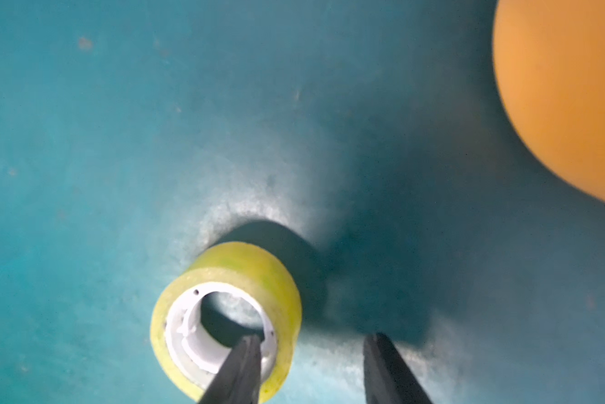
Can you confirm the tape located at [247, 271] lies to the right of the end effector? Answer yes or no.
No.
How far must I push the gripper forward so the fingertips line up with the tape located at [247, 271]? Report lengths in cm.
0.8
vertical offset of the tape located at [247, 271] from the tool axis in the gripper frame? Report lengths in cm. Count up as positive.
2.8
